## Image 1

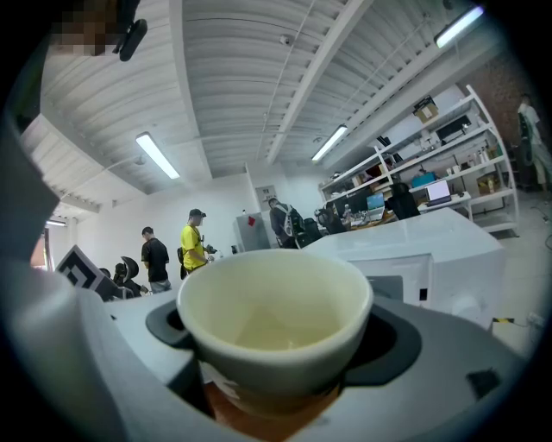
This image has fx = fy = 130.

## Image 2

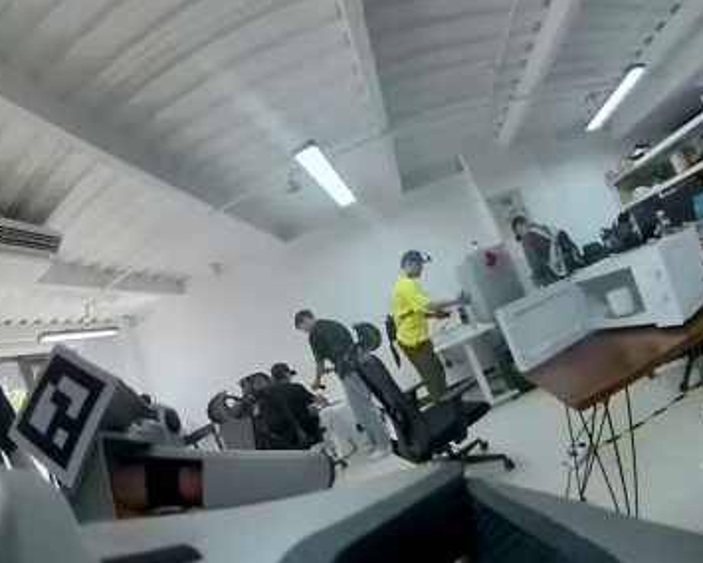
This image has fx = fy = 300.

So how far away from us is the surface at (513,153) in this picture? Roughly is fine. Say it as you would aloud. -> eleven feet
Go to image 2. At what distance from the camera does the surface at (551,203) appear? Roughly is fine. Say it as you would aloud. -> eleven feet
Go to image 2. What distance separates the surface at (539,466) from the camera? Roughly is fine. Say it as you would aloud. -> four feet
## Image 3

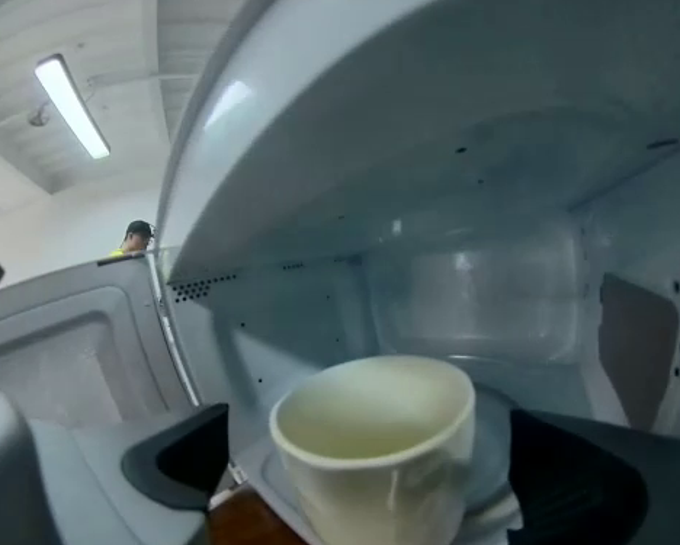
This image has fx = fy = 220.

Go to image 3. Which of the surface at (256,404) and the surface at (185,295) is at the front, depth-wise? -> the surface at (185,295)
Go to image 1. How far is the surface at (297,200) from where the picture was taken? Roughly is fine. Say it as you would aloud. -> eleven feet
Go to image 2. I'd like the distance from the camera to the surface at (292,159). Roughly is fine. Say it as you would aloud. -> ten feet
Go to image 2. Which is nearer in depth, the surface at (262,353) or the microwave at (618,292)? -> the microwave at (618,292)
